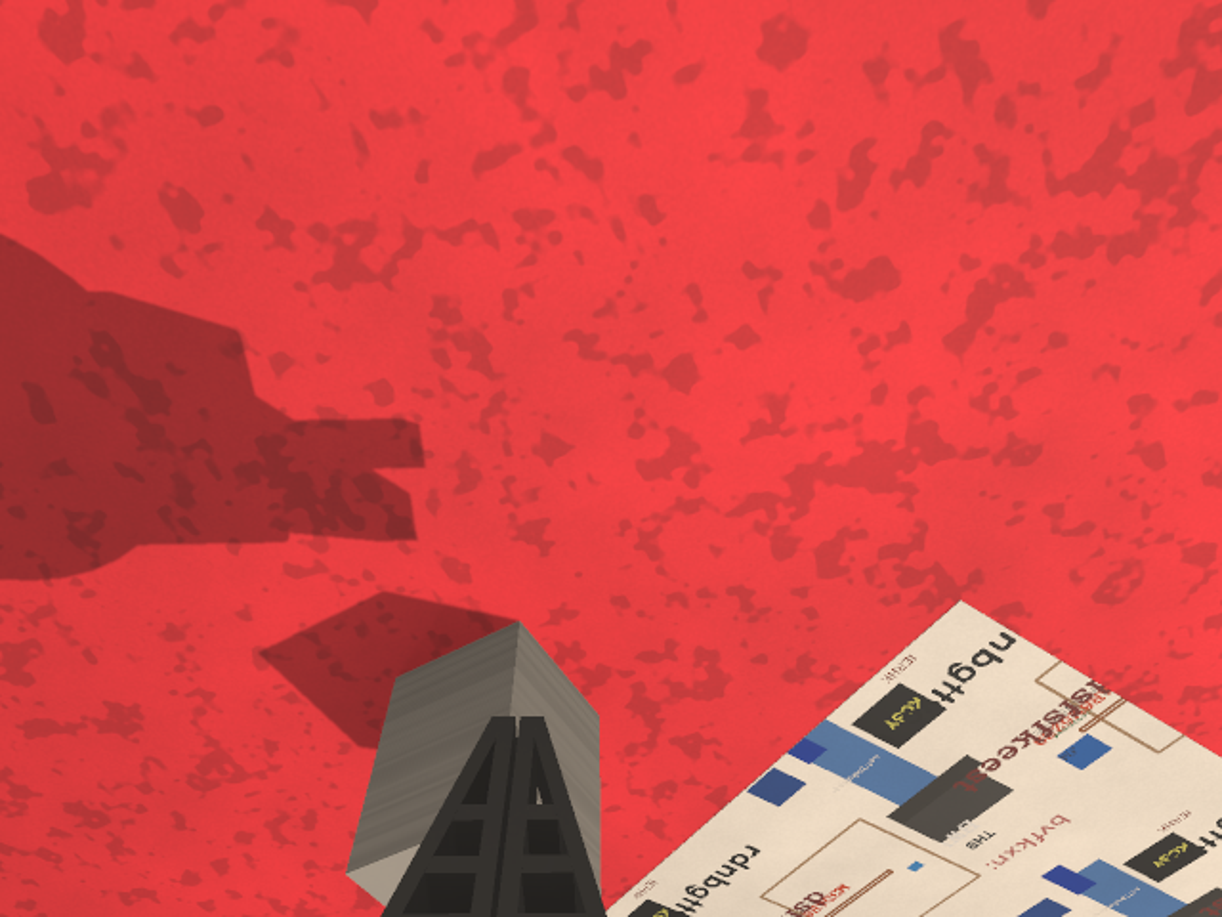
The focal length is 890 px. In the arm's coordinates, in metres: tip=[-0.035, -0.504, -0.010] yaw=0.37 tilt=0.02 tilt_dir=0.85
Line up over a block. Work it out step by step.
Block: pixel (445, 736)
Going straight down, the gripper lands at: (536, 554)
Offset right in the picture ≈ -0.017 m
Offset up in the picture ≈ -0.025 m
Picture right, in the arm's axes = (cos(yaw), sin(yaw)) = (cos(0.37), sin(0.37)) = (0.932, 0.362)
Picture up, in the arm's axes = (-sin(yaw), cos(yaw)) = (-0.362, 0.932)
Move = offset right · picture right + offset up · picture up = -0.017 · (0.932, 0.362) + (-0.025) · (-0.362, 0.932) = (-0.007, -0.029) m
Goal = tip + move = (-0.035, -0.504) + (-0.007, -0.029) = (-0.042, -0.533) m
Length of the move = √((-0.007)² + (-0.029)²) = 0.030 m
Already lined up (within 0.02 m)? 0.030 ≥ 0.02, so no
